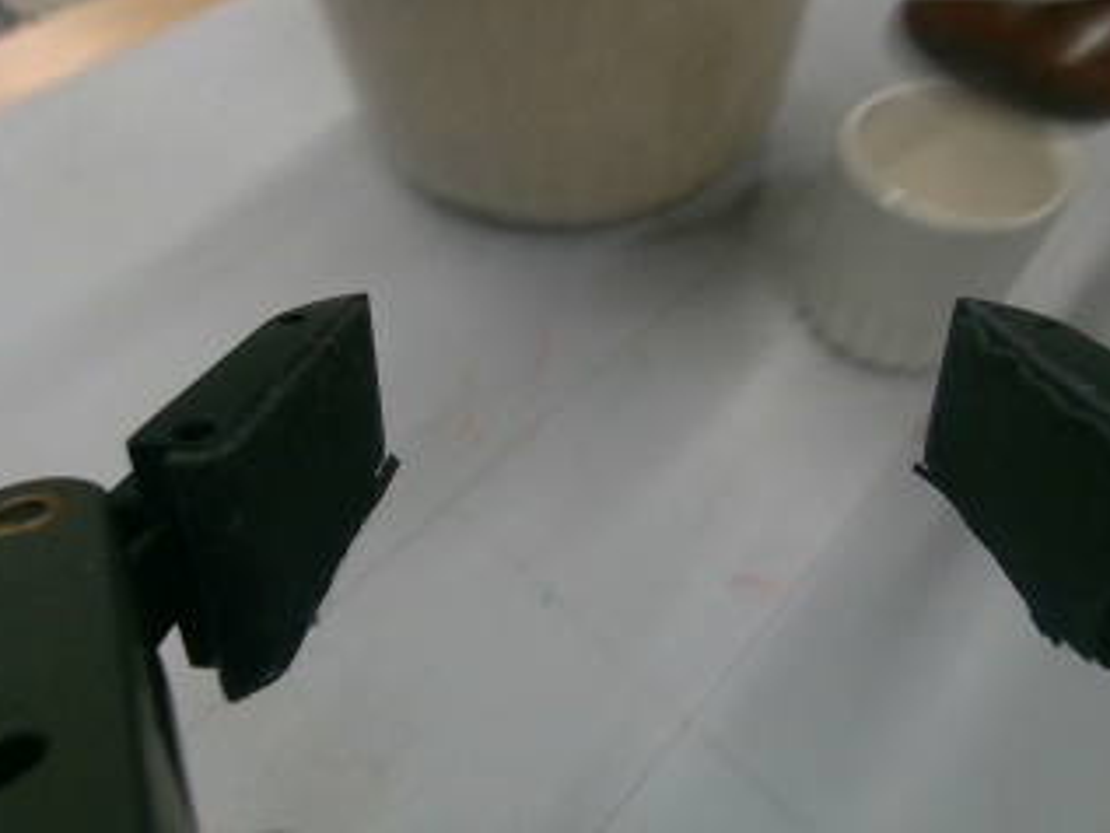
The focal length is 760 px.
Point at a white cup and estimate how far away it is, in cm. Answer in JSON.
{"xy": [947, 180], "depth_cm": 24.8}
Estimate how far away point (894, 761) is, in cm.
18.8
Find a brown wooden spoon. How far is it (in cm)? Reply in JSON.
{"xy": [1041, 54], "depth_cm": 17.0}
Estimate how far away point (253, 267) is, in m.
0.281
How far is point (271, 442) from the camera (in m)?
0.077
